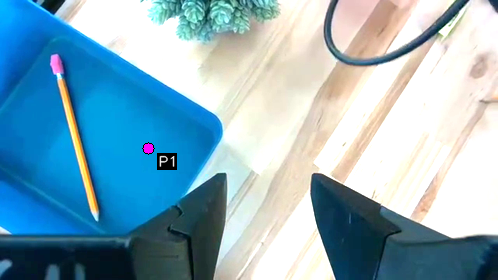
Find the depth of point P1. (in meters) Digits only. 0.295
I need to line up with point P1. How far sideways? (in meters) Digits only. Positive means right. -0.131
